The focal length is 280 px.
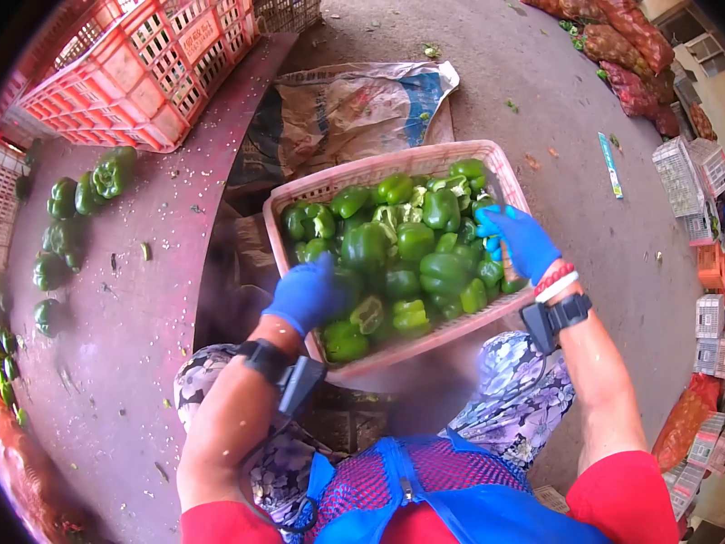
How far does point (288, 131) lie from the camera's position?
735mm

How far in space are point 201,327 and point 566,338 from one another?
0.84m

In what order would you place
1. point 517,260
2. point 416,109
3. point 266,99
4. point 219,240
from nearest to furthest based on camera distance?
point 517,260, point 219,240, point 266,99, point 416,109

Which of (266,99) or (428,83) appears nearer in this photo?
(266,99)

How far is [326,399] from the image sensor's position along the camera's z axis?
70.4 cm

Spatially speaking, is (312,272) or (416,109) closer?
(312,272)

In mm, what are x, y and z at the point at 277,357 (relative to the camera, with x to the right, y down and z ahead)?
(-92, 91, 280)

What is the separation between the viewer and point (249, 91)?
403 mm

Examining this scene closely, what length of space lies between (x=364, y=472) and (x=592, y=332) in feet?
1.00

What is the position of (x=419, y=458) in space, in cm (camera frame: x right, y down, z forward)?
(5.8, 19.8, 24.5)

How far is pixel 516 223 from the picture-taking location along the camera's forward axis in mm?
337

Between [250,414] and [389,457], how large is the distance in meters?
0.15

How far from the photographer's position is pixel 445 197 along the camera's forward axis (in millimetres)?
528

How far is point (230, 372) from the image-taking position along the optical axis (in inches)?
9.92

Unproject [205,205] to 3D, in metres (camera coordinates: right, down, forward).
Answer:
(-0.244, -0.106, 0.378)

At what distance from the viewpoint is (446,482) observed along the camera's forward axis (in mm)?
191

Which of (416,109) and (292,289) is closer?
(292,289)

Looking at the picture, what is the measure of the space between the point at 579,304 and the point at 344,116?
0.80 meters

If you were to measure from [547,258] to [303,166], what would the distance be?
0.66 metres

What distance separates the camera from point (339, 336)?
0.48 m

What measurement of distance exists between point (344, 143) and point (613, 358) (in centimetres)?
81.1

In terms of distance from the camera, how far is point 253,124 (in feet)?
2.33

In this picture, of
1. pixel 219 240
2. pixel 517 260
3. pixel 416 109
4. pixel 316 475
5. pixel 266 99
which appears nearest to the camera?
pixel 316 475
